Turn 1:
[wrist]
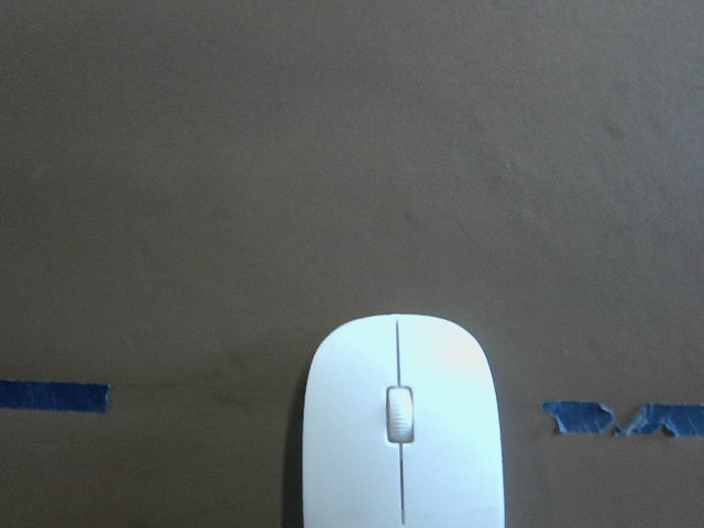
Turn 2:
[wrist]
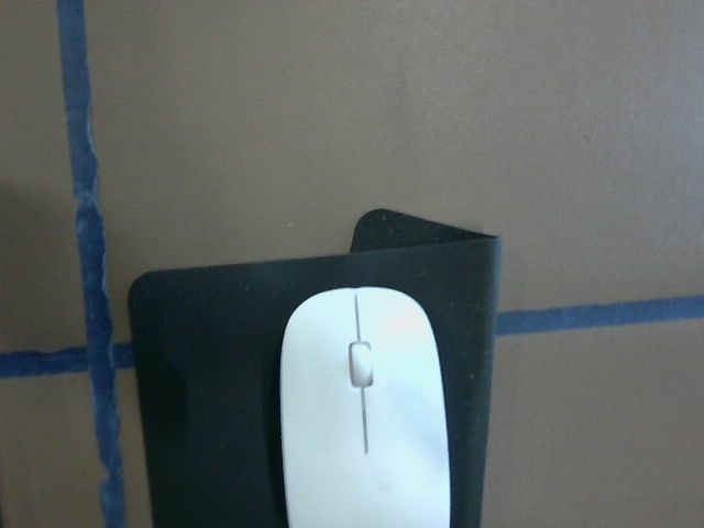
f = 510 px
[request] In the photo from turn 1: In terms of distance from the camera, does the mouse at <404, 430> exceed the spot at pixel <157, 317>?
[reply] no
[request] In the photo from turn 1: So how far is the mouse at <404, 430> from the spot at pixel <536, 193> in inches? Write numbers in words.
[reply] three inches
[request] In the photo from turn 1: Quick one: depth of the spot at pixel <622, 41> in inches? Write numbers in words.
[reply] six inches
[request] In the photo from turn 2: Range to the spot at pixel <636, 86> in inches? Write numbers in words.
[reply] nine inches
